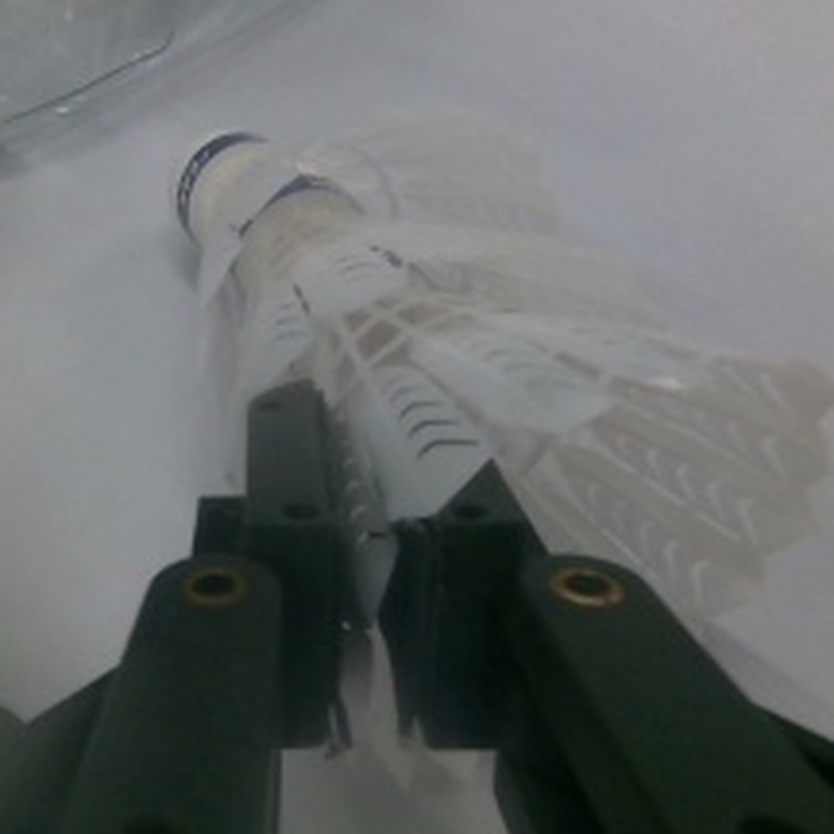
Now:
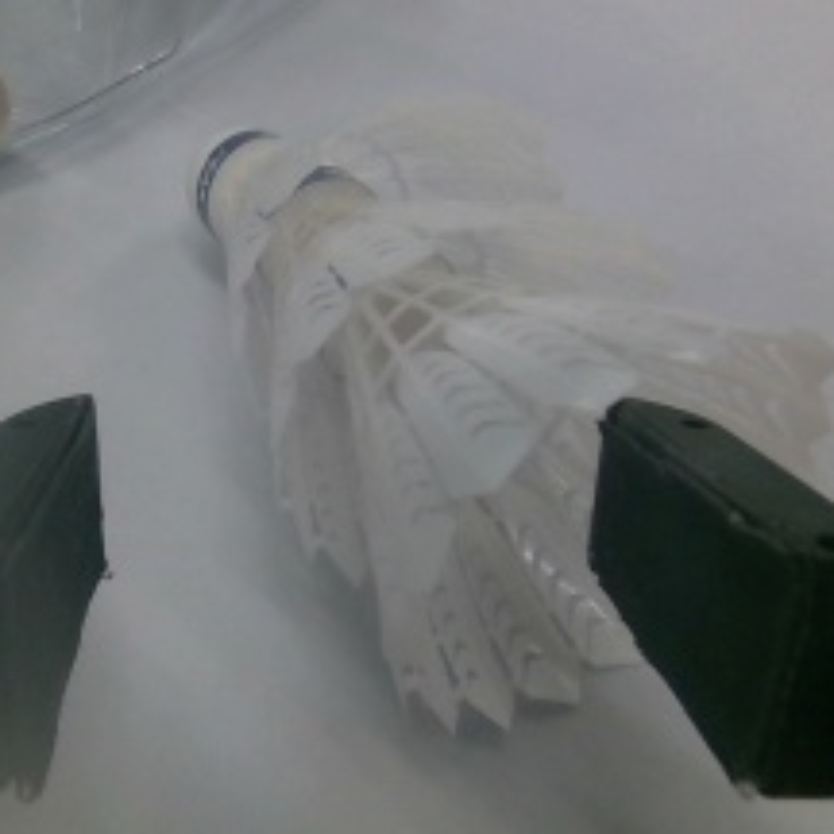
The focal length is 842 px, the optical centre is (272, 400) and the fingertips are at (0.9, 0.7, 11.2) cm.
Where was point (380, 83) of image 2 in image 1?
[380, 85]
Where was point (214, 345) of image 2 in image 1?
[187, 355]
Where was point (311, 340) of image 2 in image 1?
[277, 360]
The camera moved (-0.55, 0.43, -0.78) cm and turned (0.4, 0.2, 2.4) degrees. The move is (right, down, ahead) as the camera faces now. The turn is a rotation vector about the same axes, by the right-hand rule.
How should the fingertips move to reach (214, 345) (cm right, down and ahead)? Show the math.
In image 1: (187, 355)
Lens distortion: small
With the camera's turn undone = (187, 355) rotated by (-0.4, -0.2, -2.4) degrees = (182, 365)
Disparity in x = 182 − 214 = -32 px
Pixels from centre = 182 − 272 = -90 px
Depth = (focal length × move right − pixels from centre × move ahead) ÷ disparity = (842 × (-0.55) − (-90) × (-0.78)) ÷ (-32) = (-463.1 − 70.2) ÷ (-32) = -533.3 ÷ (-32) = 16.7 cm
Right of the camera = (x − centre x) × depth ÷ focal length = (214 − 272) × 16.7 ÷ 842 = -1.2 cm
Down from the camera = (y − centre y) × depth ÷ focal length = (345 − 400) × 16.7 ÷ 842 = -1.1 cm
From the fingertips = (right, down, depth) − fingertips = (-1.2, -1.1, 16.7) − (0.9, 0.7, 11.2) = (-2.1, -1.8, 5.5) cm
Is that point where the fingertips would close? no
